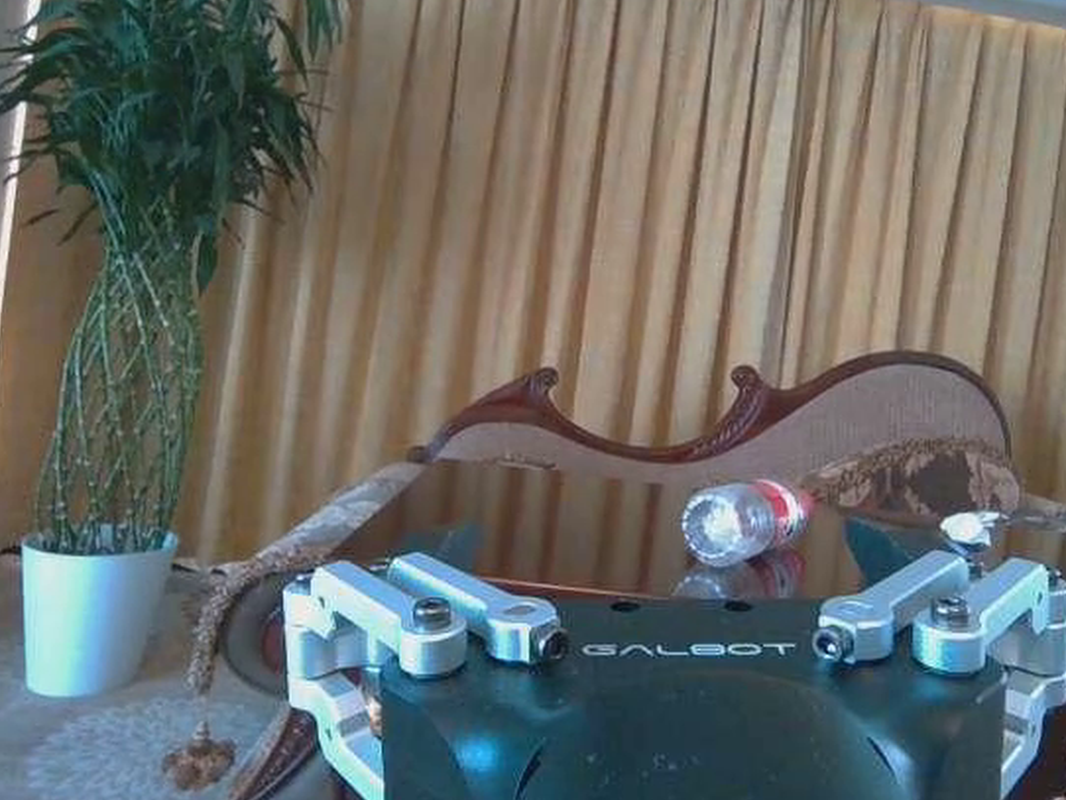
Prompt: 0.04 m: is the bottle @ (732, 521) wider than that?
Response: Yes

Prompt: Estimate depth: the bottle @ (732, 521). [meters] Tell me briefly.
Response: Depth: 0.619 m.

